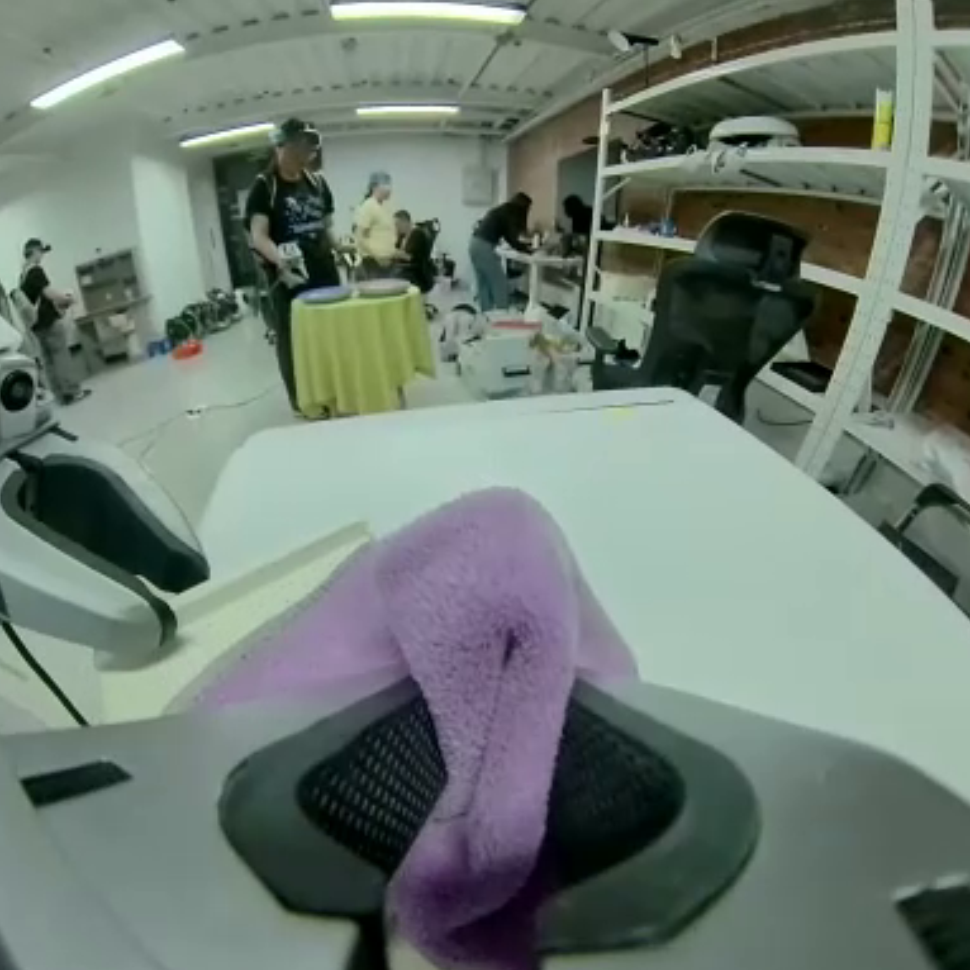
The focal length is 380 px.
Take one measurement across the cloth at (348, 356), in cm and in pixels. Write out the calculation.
Physical size ≈ 66.0 cm
Opposite edges: (291, 364), (430, 346)
Size in the image = √((430 − 291)² + (364 − 346)²) = 140 px
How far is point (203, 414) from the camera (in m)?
2.22
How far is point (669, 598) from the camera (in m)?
0.25
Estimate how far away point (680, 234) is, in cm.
229.1
